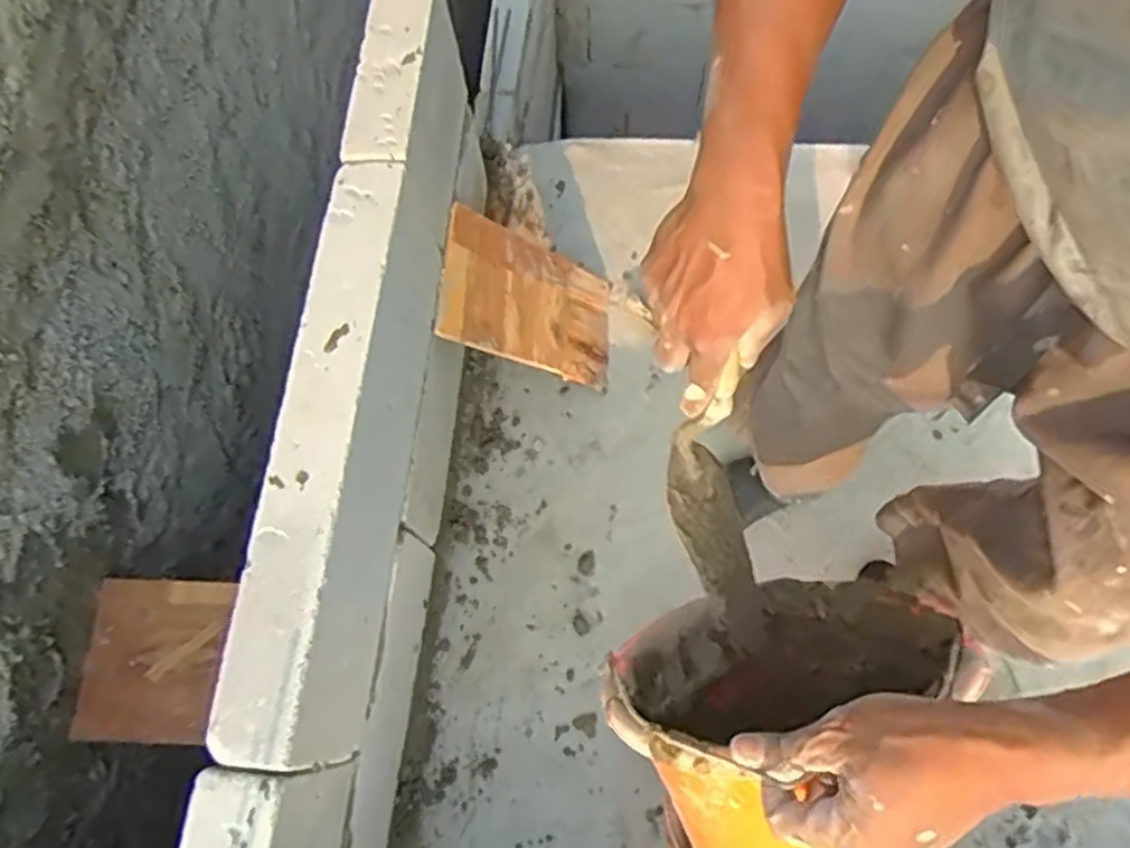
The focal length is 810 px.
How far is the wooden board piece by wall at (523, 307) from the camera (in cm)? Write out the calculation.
Opposite edges: (442, 267), (607, 323)
True span ~ 25.1 cm
Apparent span = sqrt((607 - 442)**2 + (323 - 267)**2) = 174 px
Depth = focal length * true span / apparent span = 810 * 25.1 / 174 = 116.8 cm
